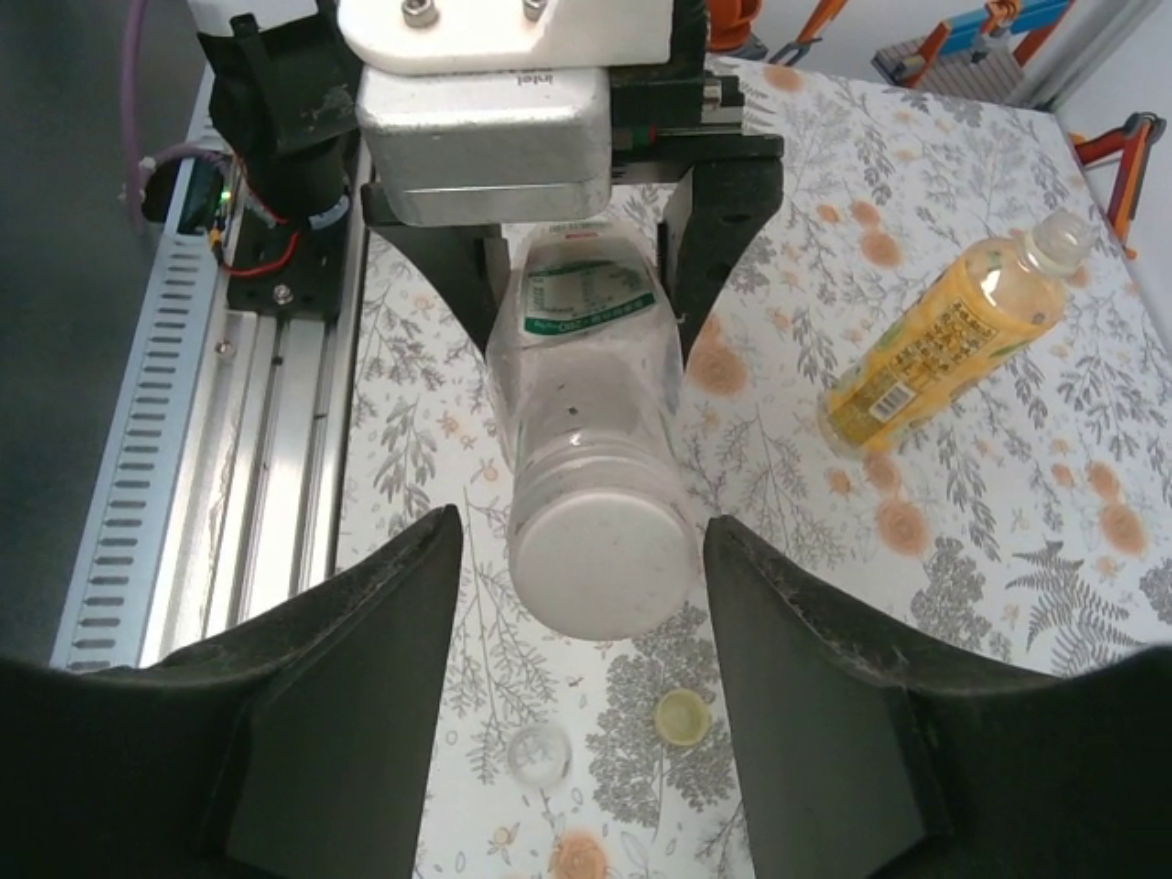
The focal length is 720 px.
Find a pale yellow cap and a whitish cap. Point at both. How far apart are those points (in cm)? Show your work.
Pale yellow cap: pixel (682, 716), depth: about 41.7 cm
Whitish cap: pixel (537, 749), depth: about 39.3 cm
Gap in the image plane: about 8.3 cm
Depth gap = 41.7 - 39.3 = 2.4 cm
Distance = sqrt(gap in the image plane^2 + depth gap^2) = sqrt(8.3^2 + 2.4^2) = 8.6 cm
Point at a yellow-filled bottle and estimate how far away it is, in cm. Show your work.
Position in the image: (944, 339)
Edges: (828, 422), (1091, 229)
Size in the image = sqrt((1091 - 828)^2 + (422 - 229)^2) = 326 px
Real size: about 19.8 cm
Depth = focal length * real size / size in the image = 720 * 19.8 / 326 = 43.7 cm
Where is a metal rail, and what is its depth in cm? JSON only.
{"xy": [202, 458], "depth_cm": 42.4}
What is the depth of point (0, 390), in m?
0.415
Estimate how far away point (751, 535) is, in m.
0.131
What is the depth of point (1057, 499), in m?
0.550
